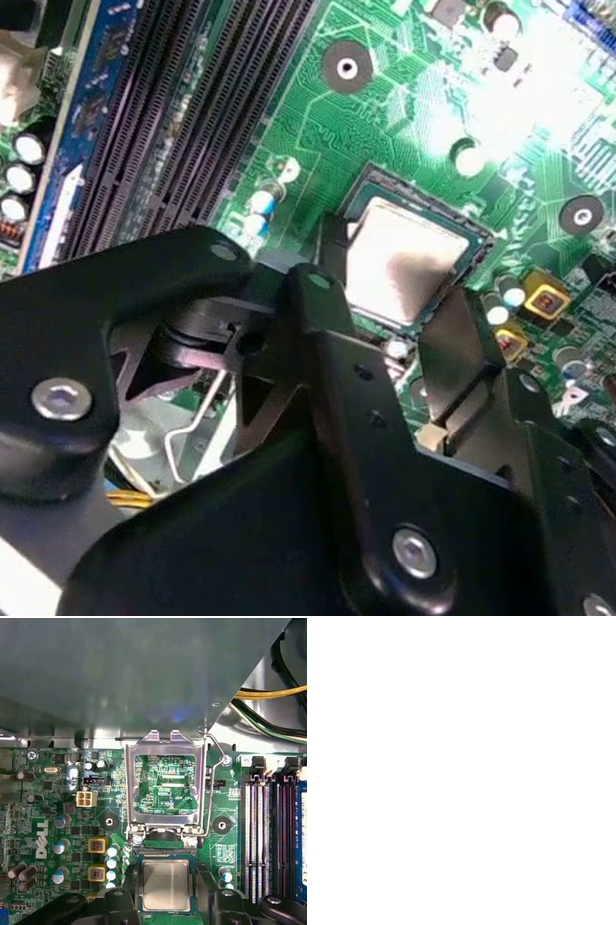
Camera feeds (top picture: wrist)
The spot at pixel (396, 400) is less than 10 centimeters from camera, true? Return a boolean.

True

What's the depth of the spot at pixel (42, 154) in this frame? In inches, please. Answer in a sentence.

The camera is separated from the spot at pixel (42, 154) by 5.3 inches.

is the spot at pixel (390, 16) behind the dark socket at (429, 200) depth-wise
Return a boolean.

False

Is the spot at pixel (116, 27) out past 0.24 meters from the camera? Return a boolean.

False

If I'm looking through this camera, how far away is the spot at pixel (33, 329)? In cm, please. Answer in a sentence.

The spot at pixel (33, 329) is at a depth of 7.4 centimeters.

